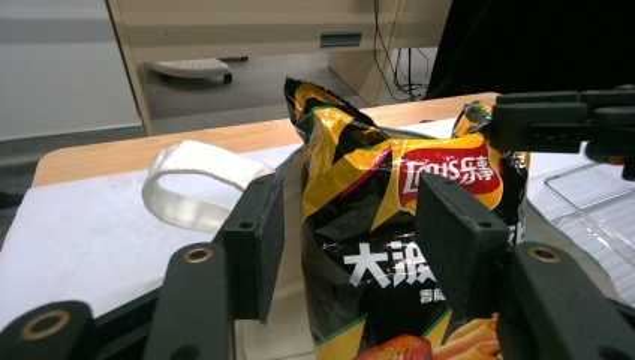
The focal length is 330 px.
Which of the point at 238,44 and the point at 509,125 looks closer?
the point at 509,125

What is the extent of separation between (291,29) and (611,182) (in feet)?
4.145

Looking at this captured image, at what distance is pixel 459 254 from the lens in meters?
0.077

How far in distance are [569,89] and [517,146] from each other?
4.617 feet

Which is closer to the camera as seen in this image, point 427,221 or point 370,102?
point 427,221

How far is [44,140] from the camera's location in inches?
48.16

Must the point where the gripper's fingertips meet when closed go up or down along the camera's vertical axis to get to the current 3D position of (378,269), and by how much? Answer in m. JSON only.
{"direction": "down", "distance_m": 0.034}

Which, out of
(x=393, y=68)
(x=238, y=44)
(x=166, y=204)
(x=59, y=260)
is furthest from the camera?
(x=393, y=68)

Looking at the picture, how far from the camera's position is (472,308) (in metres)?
0.074

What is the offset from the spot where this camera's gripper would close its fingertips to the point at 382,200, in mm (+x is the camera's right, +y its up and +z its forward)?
(18, -1, 28)

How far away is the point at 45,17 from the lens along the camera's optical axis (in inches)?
40.00

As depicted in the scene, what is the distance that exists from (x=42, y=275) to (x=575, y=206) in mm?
553

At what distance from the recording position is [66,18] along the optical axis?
3.412 ft

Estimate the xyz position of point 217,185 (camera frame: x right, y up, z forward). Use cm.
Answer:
(-11.3, -0.6, 36.6)

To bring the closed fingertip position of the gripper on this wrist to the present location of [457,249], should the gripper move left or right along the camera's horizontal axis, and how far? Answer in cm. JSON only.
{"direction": "right", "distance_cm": 2.4}

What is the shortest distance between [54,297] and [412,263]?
268 millimetres

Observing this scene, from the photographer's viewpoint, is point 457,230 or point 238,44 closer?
point 457,230

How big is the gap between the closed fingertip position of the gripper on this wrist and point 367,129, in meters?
0.042

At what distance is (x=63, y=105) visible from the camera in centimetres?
119.1

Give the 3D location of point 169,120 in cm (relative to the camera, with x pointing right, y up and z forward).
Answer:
(-69.3, 27.8, 151.6)

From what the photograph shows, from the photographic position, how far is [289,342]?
0.237 meters

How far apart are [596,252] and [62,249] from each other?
520mm

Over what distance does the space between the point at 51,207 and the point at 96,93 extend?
1128 millimetres

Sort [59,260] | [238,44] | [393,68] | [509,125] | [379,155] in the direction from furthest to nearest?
1. [393,68]
2. [238,44]
3. [59,260]
4. [509,125]
5. [379,155]

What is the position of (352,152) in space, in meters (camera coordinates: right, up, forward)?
(0.014, 0.011, 0.132)

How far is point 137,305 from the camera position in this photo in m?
0.065

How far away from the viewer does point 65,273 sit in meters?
0.262
